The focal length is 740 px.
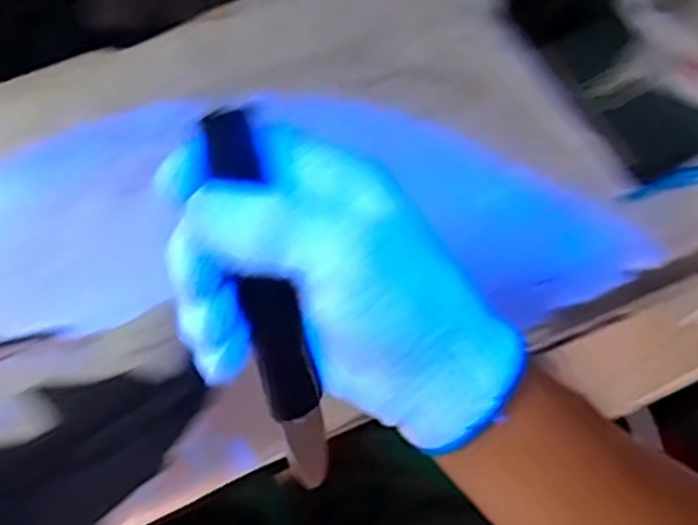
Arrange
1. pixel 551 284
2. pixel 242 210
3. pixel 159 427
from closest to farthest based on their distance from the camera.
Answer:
pixel 242 210 → pixel 159 427 → pixel 551 284

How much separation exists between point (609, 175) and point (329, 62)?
19.5cm

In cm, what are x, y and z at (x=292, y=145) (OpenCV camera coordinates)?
(-2.3, -4.8, 30.4)

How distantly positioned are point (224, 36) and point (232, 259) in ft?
0.859

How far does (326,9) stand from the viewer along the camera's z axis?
1.619ft

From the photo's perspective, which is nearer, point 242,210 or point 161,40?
point 242,210

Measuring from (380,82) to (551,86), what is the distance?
0.375 ft

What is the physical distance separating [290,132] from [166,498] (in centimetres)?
21.1

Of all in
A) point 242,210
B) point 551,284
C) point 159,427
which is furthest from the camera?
point 551,284

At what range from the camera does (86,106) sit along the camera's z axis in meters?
0.493

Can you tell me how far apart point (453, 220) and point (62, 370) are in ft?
0.871

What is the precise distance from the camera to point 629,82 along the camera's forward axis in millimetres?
485

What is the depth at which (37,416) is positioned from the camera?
28.6cm

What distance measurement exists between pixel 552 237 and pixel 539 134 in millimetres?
71

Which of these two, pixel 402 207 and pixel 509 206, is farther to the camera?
pixel 509 206

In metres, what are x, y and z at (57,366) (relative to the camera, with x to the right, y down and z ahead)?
(-0.118, 0.042, 0.301)

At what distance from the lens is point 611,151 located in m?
0.477

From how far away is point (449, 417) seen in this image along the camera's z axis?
0.992ft

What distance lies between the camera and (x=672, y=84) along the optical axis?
47.2 centimetres

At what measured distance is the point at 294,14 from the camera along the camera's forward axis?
0.486m

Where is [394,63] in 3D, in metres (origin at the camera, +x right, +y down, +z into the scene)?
(0.031, -0.135, 0.503)

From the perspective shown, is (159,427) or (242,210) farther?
(159,427)

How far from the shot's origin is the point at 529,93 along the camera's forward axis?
49.8 centimetres
